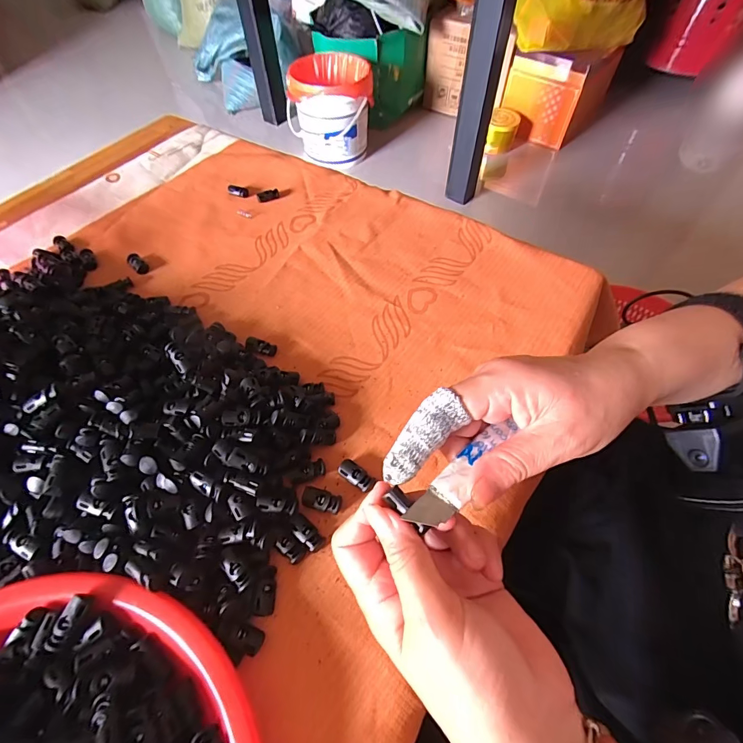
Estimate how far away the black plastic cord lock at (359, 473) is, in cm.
28.9
